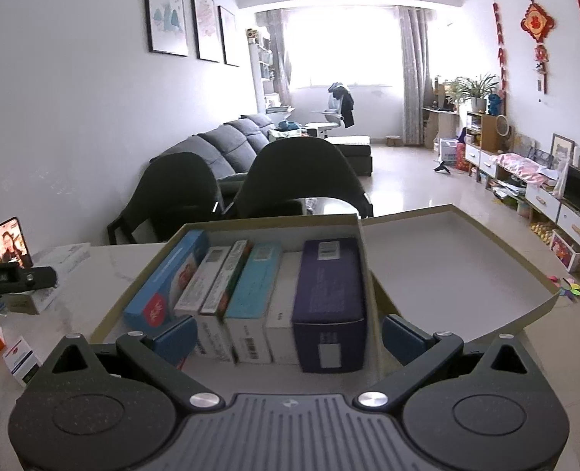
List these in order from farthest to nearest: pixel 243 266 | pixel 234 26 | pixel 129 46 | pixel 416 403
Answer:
pixel 234 26, pixel 129 46, pixel 243 266, pixel 416 403

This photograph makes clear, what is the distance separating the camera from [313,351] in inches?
10.25

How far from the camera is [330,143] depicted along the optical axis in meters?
1.054

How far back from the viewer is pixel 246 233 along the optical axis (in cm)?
37.7

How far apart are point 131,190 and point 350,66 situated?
13.043 feet

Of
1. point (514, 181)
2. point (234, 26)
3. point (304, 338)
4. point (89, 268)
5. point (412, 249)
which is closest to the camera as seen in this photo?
point (304, 338)

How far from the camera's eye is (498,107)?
7.280ft

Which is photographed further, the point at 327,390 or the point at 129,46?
the point at 129,46

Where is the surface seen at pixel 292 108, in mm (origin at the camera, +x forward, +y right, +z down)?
(3837, 41, -1818)

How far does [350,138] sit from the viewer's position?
10.651 feet

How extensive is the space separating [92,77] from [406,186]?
8.837 feet

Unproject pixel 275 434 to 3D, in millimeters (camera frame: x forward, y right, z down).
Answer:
(44, -3, 37)

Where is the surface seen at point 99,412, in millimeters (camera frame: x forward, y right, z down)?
(43, -41, 37)

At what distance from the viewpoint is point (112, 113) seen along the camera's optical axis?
3.417 feet

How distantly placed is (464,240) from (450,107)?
4164 millimetres

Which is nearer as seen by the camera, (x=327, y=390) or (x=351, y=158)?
(x=327, y=390)

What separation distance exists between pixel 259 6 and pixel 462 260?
3886 mm

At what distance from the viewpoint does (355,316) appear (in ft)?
0.784

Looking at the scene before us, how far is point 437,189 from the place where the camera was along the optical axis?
256.0 centimetres

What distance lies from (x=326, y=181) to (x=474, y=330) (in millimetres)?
851

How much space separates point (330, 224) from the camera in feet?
1.165

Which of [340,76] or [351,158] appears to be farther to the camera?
[340,76]

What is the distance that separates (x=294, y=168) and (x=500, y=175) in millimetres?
2292
